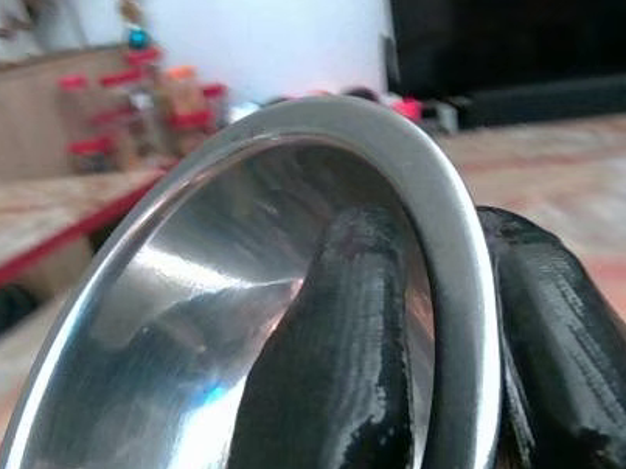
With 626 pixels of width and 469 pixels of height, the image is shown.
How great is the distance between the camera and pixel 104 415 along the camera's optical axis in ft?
0.505

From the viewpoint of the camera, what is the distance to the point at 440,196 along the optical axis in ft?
0.282

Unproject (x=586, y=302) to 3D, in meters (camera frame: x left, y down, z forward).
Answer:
(-0.030, 0.007, 0.067)

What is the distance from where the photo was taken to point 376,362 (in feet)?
0.202

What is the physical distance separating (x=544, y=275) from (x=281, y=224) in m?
0.083

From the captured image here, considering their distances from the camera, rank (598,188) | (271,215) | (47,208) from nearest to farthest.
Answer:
1. (271,215)
2. (598,188)
3. (47,208)

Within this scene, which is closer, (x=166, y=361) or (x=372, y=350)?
(x=372, y=350)

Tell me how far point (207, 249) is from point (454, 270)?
0.093 meters

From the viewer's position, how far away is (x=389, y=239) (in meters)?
0.085

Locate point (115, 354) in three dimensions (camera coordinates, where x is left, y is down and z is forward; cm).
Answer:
(5.0, 3.1, 15.8)

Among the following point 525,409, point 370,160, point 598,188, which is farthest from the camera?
point 598,188

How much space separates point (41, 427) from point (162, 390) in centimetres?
2.9

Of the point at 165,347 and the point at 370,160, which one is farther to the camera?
the point at 165,347

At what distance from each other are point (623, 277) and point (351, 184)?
286 mm

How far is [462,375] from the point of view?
66 mm

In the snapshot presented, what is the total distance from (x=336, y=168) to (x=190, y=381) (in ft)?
0.243

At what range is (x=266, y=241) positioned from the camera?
0.152 meters

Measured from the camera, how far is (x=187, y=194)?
15.1 centimetres

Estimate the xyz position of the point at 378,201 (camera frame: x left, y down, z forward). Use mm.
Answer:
(-11, -6, 108)

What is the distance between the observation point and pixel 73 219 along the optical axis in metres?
0.756

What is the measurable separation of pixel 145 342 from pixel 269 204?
50 mm

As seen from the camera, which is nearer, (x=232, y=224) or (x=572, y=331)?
(x=572, y=331)

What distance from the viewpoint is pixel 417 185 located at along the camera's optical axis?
0.091m
